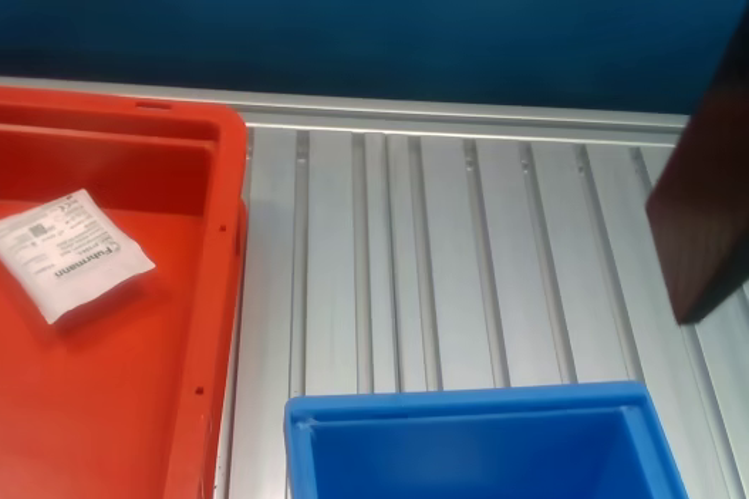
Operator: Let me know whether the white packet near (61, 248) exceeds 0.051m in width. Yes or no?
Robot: Yes
